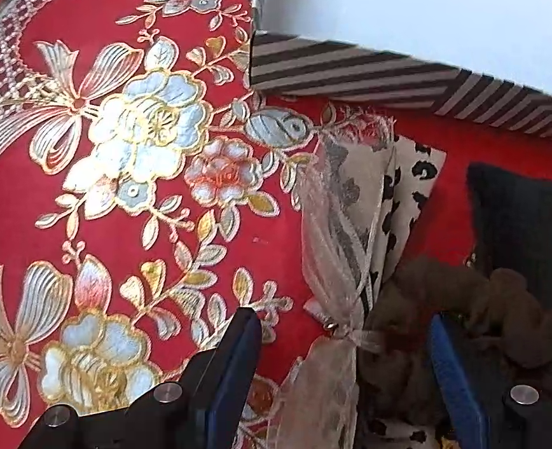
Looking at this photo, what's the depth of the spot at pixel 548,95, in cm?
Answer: Looks like 12.6 cm.
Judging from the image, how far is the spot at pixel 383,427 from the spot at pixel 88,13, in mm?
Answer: It's about 229 mm.
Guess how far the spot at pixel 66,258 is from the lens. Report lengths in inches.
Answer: It's roughly 5.3 in from the lens.
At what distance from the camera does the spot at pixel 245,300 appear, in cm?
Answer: I'd estimate 13.6 cm.
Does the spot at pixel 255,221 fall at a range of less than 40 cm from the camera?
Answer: Yes.
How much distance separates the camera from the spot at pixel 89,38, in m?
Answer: Roughly 0.163 m.
